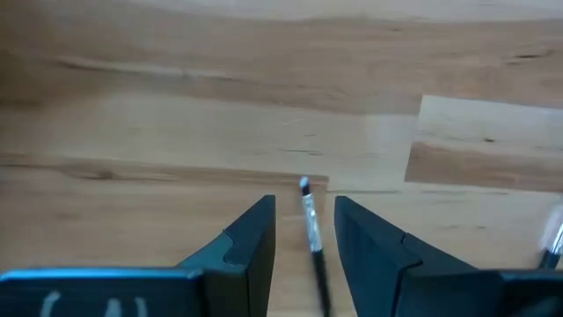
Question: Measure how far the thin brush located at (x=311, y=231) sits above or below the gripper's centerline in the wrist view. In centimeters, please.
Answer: Down 3.7cm

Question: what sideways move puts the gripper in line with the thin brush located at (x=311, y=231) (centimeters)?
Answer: Right 0.6cm

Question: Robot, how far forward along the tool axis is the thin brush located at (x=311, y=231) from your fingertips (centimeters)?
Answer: 4.2cm

